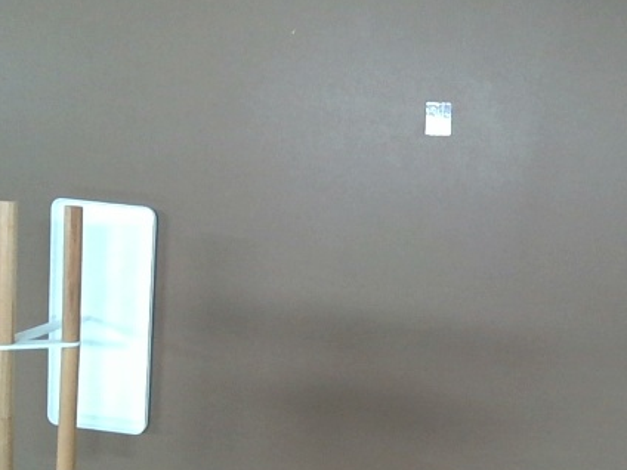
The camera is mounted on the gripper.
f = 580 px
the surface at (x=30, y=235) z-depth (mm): 623
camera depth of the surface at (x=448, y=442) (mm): 568
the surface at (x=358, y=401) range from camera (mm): 580
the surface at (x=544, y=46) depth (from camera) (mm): 535
